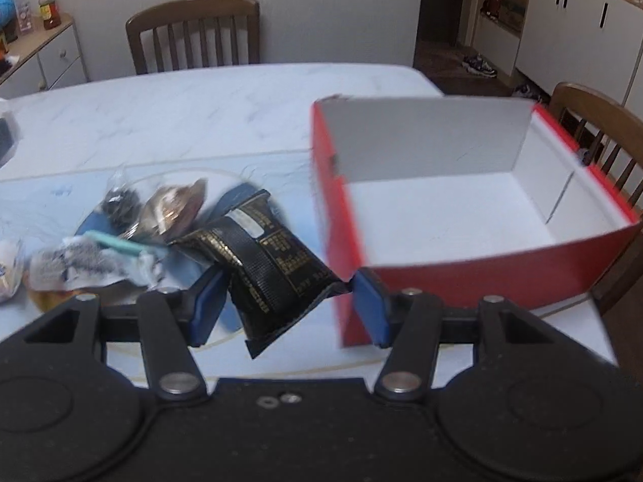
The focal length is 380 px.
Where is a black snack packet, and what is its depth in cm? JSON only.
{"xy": [279, 280], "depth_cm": 13.2}
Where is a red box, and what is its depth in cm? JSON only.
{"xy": [464, 200], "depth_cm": 41.1}
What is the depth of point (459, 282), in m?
0.231
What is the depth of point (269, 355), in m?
0.279
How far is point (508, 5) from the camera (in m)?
2.195
